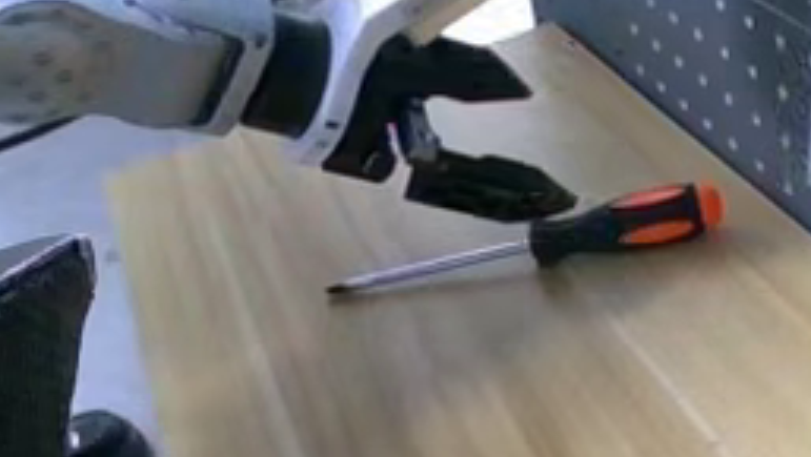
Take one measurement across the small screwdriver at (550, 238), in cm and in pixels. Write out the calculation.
Physical size ≈ 17.6 cm
Edges: (343, 280), (720, 205)
Size in pixels = √((720 − 343)² + (280 − 205)²) = 384 px
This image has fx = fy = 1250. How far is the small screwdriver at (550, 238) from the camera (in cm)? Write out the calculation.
Depth = focal length × physical size / size in pixels = 1250 × 17.6 / 384 = 57.3 cm
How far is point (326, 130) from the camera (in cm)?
48.2
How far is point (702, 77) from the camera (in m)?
0.596
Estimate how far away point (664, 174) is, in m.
0.602
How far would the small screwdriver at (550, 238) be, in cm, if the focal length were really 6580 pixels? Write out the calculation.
Depth = focal length × physical size / size in pixels = 6580 × 17.6 / 384 = 301.6 cm
